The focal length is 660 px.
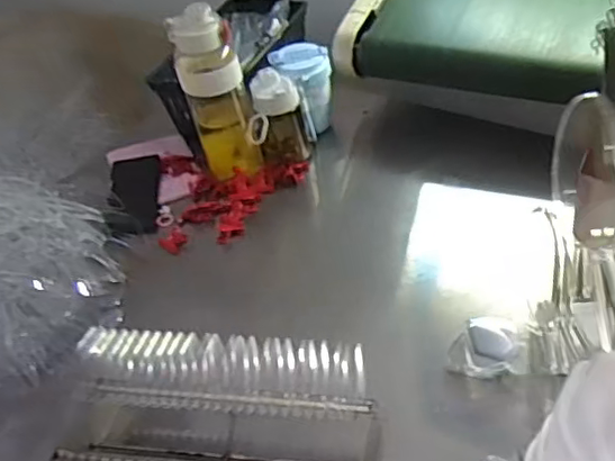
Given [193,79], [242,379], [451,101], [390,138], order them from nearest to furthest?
[242,379] < [193,79] < [451,101] < [390,138]

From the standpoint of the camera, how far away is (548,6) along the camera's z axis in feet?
3.346

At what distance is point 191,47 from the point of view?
3.178 ft

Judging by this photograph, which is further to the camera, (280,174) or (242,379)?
(280,174)

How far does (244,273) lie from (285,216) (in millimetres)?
135

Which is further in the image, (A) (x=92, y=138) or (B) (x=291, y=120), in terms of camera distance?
(A) (x=92, y=138)

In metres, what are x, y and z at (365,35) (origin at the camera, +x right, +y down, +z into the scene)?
(0.097, -0.309, 1.080)

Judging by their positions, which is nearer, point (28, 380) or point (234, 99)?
point (28, 380)

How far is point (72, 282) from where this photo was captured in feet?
2.911

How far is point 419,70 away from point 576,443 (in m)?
0.886

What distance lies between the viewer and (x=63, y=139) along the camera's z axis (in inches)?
58.85

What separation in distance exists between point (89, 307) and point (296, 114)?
41.7 cm

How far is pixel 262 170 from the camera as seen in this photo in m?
1.086

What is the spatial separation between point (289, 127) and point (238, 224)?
0.179 metres

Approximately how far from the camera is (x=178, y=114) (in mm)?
1148

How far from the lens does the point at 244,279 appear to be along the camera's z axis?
1042mm

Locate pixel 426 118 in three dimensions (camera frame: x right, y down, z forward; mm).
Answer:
(219, -203, 1202)

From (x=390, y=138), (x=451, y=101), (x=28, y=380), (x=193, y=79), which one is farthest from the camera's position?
(x=390, y=138)

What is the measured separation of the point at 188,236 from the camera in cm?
100.0

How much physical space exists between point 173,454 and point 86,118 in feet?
3.576

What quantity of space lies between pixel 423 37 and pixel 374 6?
0.357ft

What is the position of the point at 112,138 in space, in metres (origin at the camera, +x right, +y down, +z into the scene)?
(-0.411, -0.192, 1.527)

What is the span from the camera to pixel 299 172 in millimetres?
1054
